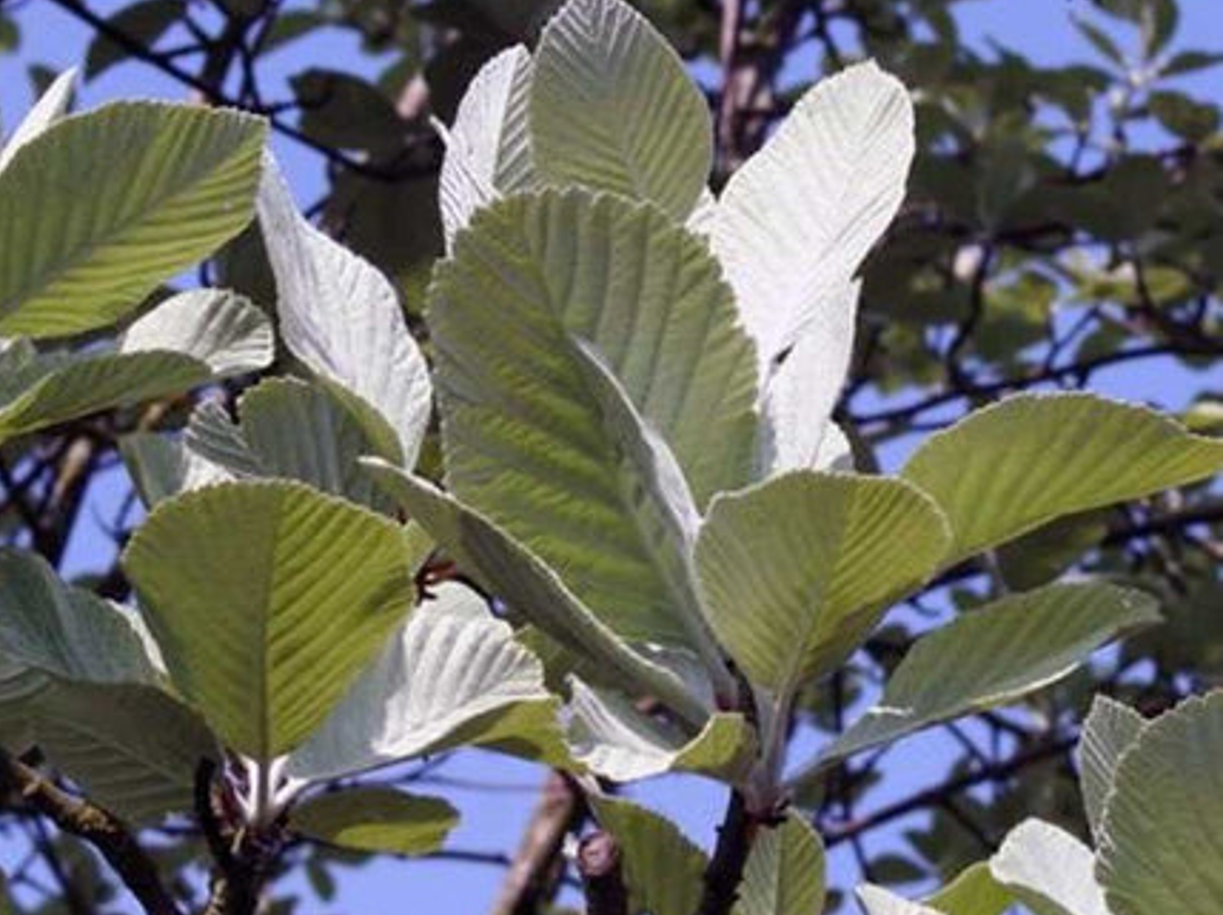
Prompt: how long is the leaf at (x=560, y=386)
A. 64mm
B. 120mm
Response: B

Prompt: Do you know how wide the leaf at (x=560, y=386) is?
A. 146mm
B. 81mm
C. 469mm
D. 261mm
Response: B

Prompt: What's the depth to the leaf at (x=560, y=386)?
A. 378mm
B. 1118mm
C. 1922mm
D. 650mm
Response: B

